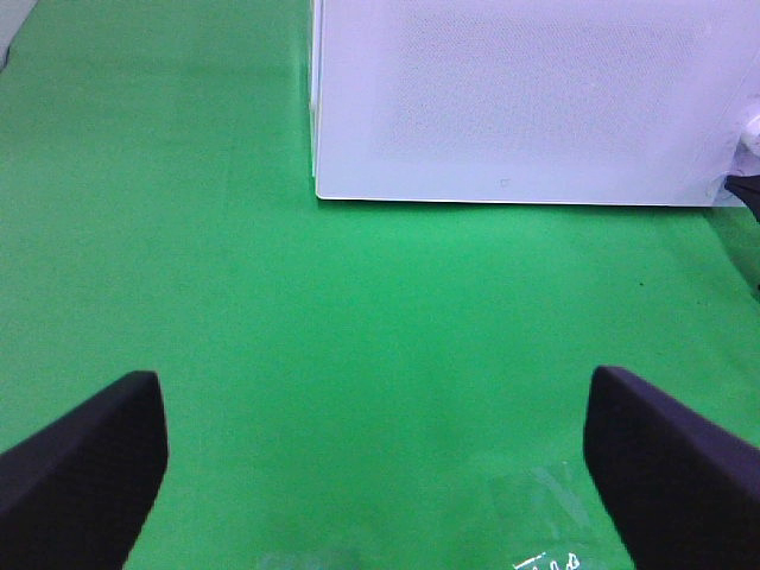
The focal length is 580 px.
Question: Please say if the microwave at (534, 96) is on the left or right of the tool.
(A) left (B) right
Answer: (B)

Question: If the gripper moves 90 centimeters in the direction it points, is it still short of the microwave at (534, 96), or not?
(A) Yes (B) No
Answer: (B)

